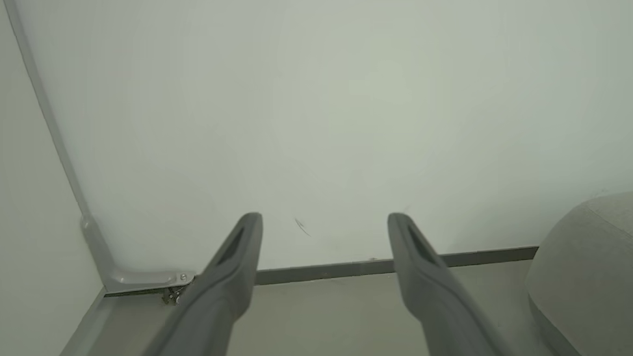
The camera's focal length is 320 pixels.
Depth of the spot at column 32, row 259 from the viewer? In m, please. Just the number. 0.572
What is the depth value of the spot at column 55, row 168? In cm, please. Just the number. 66.9
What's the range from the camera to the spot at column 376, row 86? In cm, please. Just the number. 69.1
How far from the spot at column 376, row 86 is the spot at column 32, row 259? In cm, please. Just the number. 75.4
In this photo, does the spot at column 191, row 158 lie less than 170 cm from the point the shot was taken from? yes
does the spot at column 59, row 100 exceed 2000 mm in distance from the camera no
